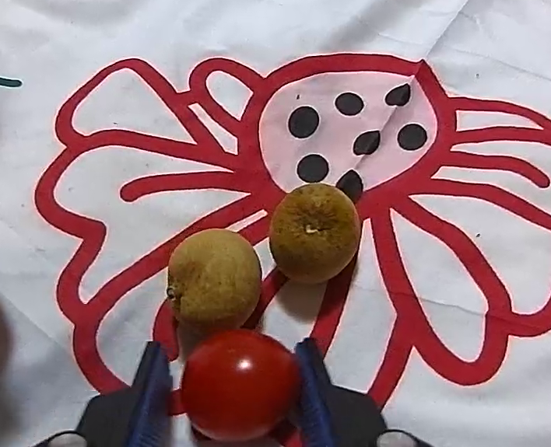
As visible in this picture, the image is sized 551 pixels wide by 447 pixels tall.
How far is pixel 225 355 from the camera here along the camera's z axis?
104mm

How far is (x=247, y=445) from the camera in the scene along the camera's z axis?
10.6 cm

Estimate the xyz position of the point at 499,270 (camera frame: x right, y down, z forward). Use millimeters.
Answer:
(65, 13, 127)

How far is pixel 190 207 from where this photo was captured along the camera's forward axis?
0.153m

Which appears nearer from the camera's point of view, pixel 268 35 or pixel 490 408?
pixel 490 408

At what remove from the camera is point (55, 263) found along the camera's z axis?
0.136 metres

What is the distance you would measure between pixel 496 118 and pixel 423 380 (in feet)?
0.339

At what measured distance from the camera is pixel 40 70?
6.82 inches

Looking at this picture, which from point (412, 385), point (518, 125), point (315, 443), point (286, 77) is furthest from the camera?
point (286, 77)

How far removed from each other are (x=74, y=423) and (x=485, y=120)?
0.167 m

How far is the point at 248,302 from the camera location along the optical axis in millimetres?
123

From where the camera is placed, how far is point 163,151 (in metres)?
0.161

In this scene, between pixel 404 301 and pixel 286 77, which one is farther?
pixel 286 77

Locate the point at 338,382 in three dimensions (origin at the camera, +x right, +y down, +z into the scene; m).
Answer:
(0.017, 0.040, 0.117)

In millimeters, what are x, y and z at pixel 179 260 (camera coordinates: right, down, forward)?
(-25, 10, 122)

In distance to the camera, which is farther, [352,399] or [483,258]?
[483,258]

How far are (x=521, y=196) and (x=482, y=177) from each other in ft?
0.050

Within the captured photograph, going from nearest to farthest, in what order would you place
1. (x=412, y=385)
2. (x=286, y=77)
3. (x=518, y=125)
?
(x=412, y=385) → (x=518, y=125) → (x=286, y=77)

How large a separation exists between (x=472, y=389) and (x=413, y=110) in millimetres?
104

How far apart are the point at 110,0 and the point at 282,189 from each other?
0.437 ft

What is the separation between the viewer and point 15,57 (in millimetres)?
172

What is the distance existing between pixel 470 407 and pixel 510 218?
62mm

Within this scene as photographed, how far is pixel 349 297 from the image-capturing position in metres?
0.133
